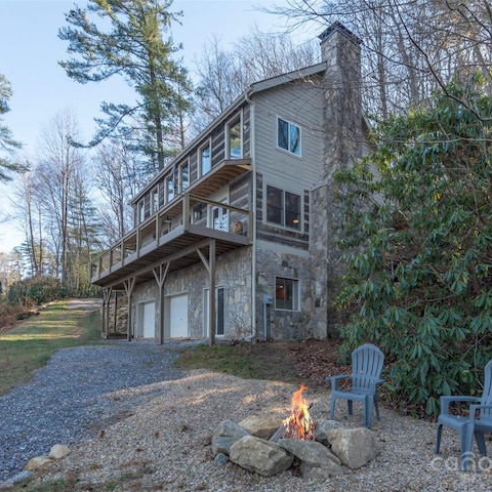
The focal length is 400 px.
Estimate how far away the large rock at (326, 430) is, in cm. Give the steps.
Edges: (315, 427), (345, 427)
Actual size ≈ 30.2 cm
Size in pixels = 345 - 315 = 30 px
Depth = focal length · actual size / size in pixels = 400 · 30.2 / 30 = 402.7 cm
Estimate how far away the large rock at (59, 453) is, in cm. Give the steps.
Edges: (49, 452), (70, 452)
Actual size ≈ 22.1 cm
Size in pixels = 70 - 49 = 21 px
Depth = focal length · actual size / size in pixels = 400 · 22.1 / 21 = 421.0 cm
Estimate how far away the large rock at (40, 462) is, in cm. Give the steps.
Edges: (23, 469), (50, 458)
Actual size ≈ 29.2 cm
Size in pixels = √((50 - 23)² + (469 - 458)²) = 29 px
Depth = focal length · actual size / size in pixels = 400 · 29.2 / 29 = 402.8 cm
